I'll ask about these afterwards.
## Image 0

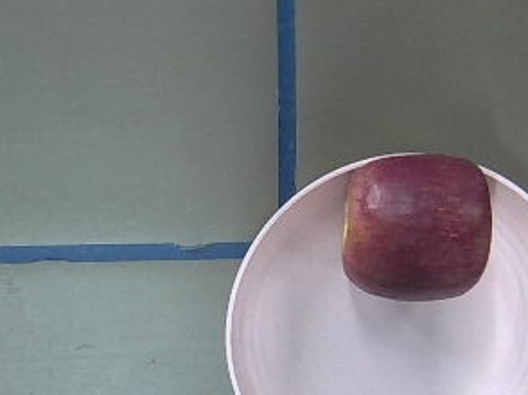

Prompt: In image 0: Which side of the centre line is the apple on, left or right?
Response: right

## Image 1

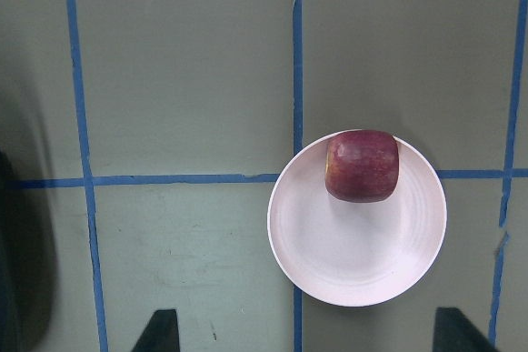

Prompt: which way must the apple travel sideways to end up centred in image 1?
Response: left

